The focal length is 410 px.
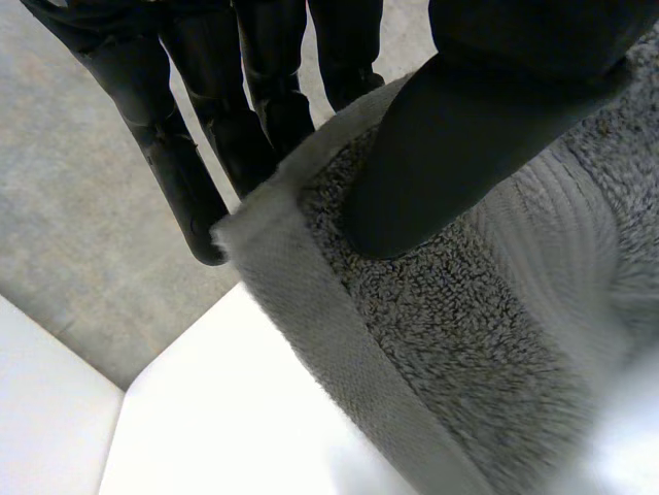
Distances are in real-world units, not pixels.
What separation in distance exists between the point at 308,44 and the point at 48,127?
43.3 cm

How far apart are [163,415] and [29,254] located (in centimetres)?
33.5

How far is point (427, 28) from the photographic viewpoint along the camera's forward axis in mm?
781

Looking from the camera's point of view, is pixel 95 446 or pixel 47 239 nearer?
pixel 95 446

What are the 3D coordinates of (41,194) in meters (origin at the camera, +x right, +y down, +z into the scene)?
(-0.436, -0.085, 0.604)

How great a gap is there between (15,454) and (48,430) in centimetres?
6.1

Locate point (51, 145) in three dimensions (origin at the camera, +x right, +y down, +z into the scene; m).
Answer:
(-0.417, -0.157, 0.599)

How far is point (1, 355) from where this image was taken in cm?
49.9

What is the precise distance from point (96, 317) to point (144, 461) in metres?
0.303

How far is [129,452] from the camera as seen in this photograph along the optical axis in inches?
18.99

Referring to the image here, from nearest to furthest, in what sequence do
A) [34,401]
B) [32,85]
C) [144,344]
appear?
[34,401] → [32,85] → [144,344]

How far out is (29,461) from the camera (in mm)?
415

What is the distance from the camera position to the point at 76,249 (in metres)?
0.631

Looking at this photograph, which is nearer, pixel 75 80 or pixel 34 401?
pixel 34 401

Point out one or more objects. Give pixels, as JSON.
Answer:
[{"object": "towel", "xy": [453, 341]}]

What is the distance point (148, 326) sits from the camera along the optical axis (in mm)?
686

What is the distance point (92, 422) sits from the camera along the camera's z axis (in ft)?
1.776

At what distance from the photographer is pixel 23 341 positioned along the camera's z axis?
1.819 ft
